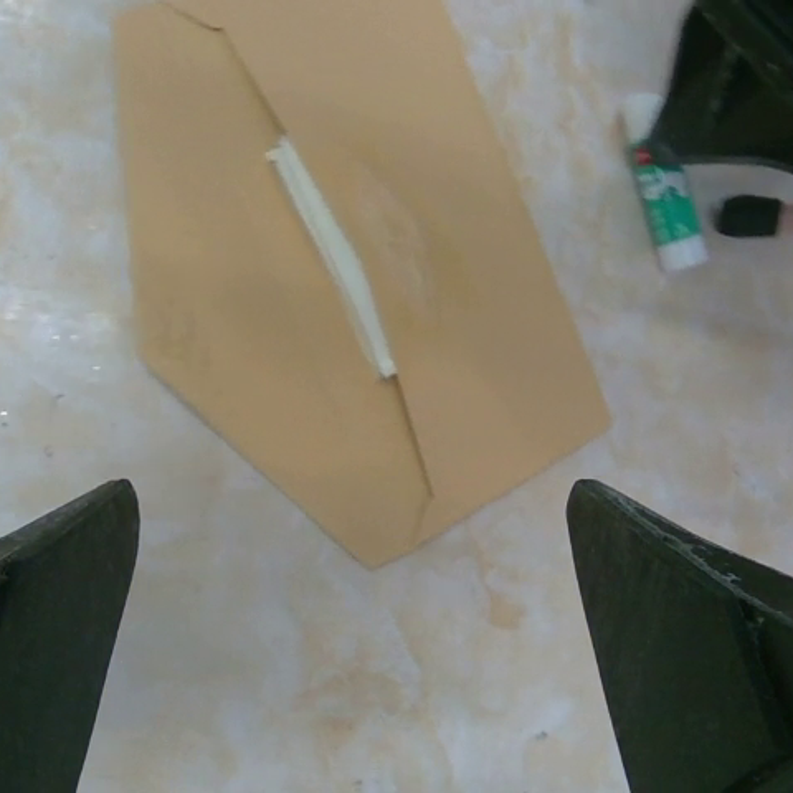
**Question:** State the lateral offset of the glue stick @ <661, 180> with respect to the gripper tips. (Unit: centimeters) Answer in JSON. Use signs: + is right.
**Answer:** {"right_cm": 13}

**Question:** Is the envelope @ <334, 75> on the gripper's right or left side? Answer in JSON.
**Answer:** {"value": "left"}

**Question:** From the wrist camera view, how far is the thin white strip @ <339, 255> from the fingertips? (Unit: centimeters) Answer in JSON.
**Answer:** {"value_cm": 14}

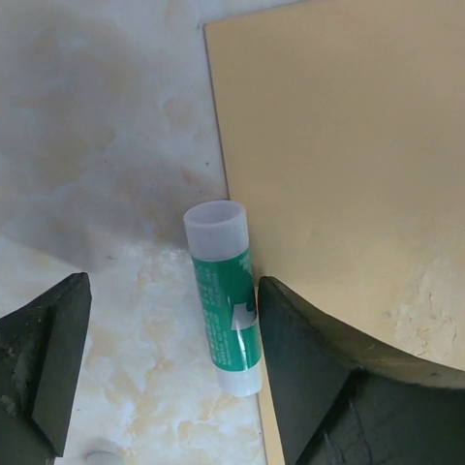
**Question:** Is the green glue stick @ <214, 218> on the gripper's right or left side? Answer in JSON.
**Answer:** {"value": "right"}

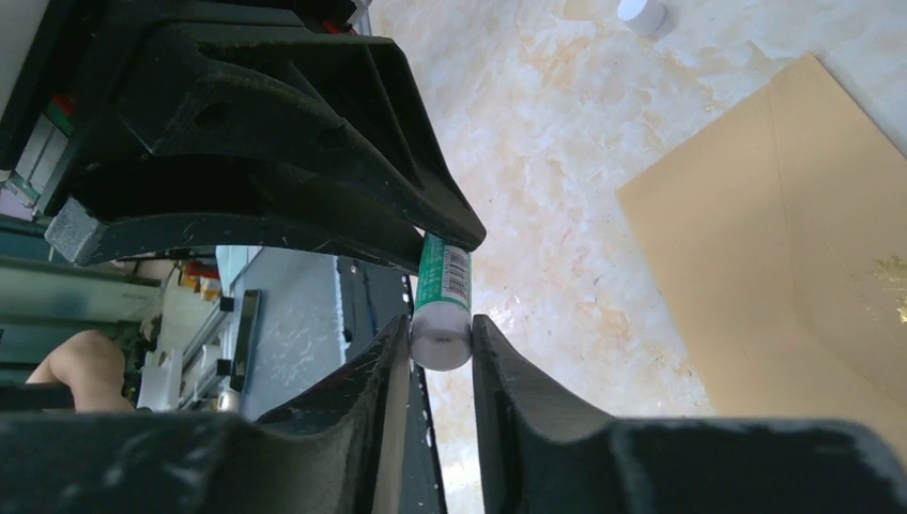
**Question:** Is the brown envelope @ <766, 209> on the gripper's right or left side? Answer in JSON.
**Answer:** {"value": "right"}

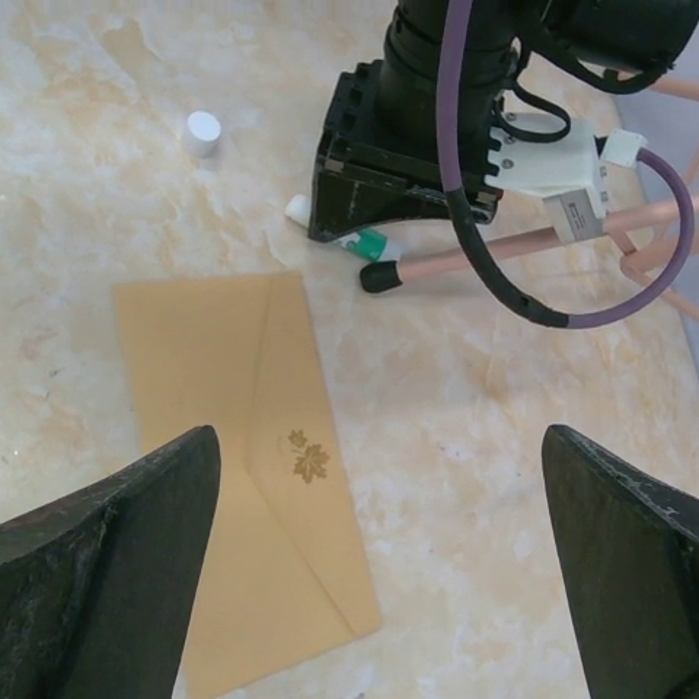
**Question:** Is the small white cap @ <203, 127> on the gripper's right or left side? Answer in JSON.
**Answer:** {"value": "left"}

